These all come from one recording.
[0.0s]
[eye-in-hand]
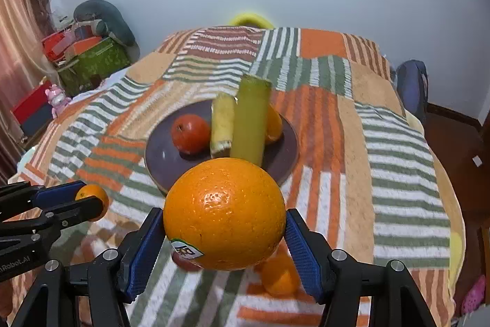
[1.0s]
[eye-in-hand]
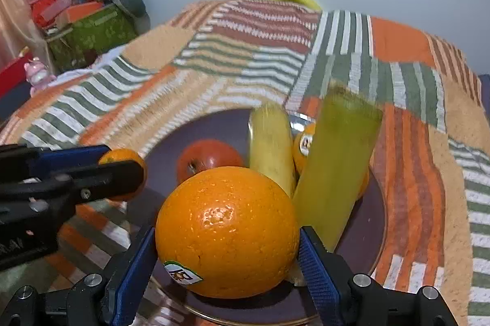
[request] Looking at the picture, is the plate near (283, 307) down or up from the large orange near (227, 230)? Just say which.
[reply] down
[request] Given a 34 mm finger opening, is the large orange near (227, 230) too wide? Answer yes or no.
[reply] yes
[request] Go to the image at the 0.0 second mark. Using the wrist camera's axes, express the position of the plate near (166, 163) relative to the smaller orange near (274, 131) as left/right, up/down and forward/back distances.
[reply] left by 131 mm, down by 39 mm and forward by 11 mm
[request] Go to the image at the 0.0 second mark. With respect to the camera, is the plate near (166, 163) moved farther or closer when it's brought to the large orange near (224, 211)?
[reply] closer
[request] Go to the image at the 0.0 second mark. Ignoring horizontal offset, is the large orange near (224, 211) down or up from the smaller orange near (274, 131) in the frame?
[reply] down
